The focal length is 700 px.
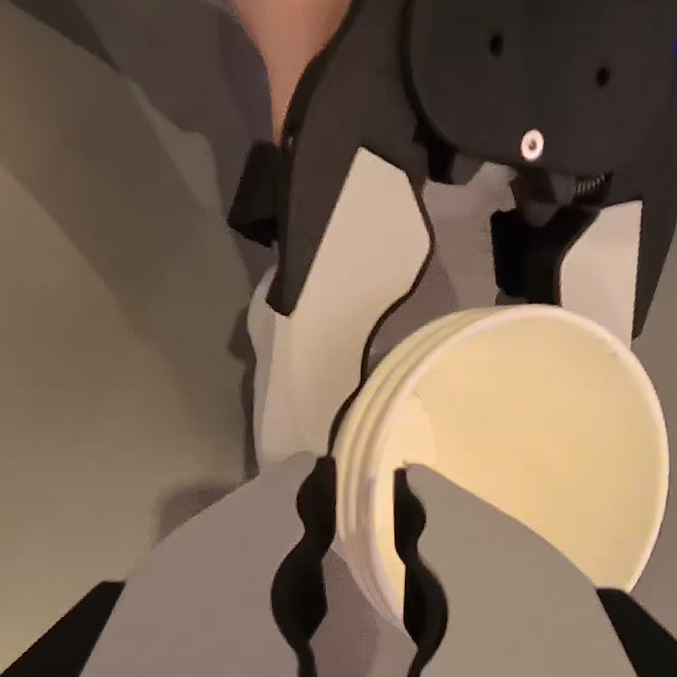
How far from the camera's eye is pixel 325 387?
17.9cm

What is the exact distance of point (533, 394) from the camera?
0.189 m

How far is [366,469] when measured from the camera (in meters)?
0.149

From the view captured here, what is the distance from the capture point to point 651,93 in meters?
0.190

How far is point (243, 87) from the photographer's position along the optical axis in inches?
15.76

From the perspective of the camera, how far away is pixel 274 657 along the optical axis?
0.075 m
